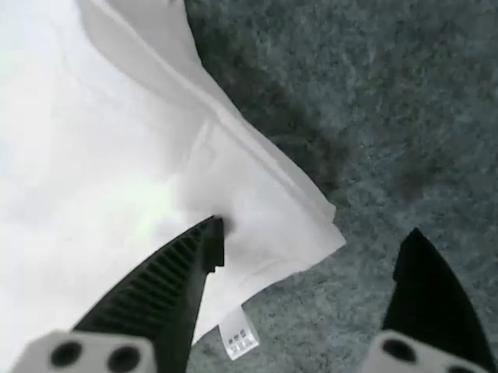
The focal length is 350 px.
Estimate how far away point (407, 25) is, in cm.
10.5
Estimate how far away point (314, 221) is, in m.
0.127
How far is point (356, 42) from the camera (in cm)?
10.9
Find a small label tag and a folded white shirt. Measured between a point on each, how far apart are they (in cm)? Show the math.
Small label tag: pixel (236, 337), depth ≈ 14.7 cm
Folded white shirt: pixel (92, 155), depth ≈ 12.9 cm
Gap across the image ≈ 9.1 cm
Depth gap = 14.7 - 12.9 = 1.8 cm
Straight-line distance = √(gap across the image² + depth gap²) = √(9.1² + 1.8²) = 9.3 cm
